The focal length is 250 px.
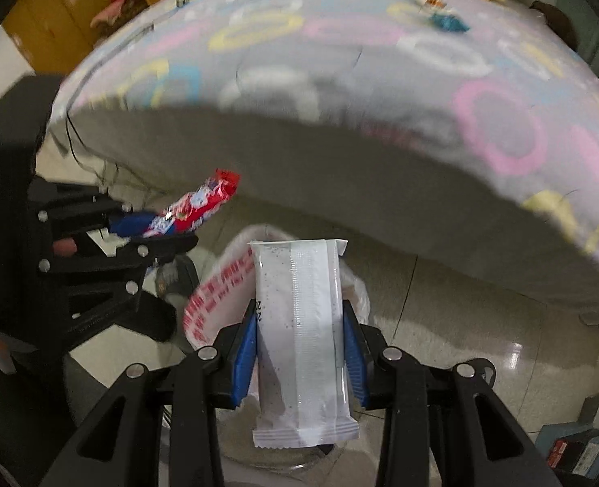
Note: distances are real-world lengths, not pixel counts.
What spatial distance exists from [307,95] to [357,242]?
1.466 ft

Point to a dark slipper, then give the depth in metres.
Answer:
(172,282), 0.528 metres

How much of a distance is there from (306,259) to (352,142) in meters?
0.126

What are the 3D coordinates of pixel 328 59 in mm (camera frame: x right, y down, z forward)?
(25, -157, 170)

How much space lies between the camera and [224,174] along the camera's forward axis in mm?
163

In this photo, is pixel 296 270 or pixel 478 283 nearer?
pixel 296 270

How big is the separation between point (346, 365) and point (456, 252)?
27.4 cm

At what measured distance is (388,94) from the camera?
6.08 inches

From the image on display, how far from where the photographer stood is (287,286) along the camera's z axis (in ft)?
0.359

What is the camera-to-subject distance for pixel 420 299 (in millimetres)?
522

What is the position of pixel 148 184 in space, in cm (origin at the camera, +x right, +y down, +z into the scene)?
(-51.8, -20.2, 72.4)

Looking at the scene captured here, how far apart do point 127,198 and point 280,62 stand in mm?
806

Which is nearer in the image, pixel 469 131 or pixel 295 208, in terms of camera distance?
pixel 469 131

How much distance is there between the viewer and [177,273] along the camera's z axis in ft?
1.800

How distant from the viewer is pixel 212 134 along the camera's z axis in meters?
0.249

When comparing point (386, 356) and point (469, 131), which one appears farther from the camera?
point (469, 131)

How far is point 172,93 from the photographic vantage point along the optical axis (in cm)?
20.8

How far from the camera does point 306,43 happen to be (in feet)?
0.599

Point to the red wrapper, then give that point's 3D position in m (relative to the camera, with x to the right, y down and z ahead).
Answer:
(197, 209), at (-0.067, -0.023, 0.154)

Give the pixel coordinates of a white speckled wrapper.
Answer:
[302, 343]
